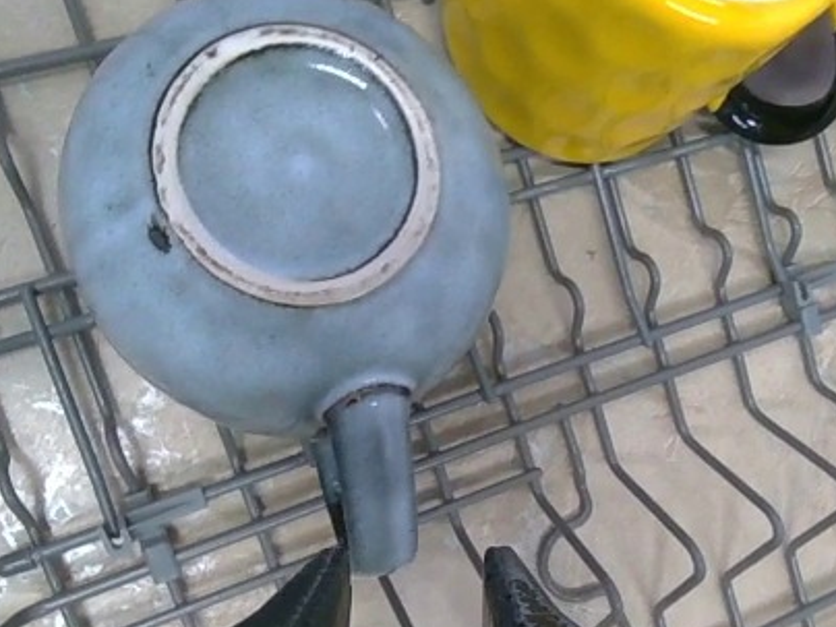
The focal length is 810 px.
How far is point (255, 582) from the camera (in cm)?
24.4
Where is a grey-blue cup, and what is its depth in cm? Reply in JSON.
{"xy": [282, 193], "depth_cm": 14.9}
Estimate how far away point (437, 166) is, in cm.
15.5
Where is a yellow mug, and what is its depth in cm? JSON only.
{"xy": [590, 34], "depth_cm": 18.9}
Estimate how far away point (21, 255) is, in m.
0.222
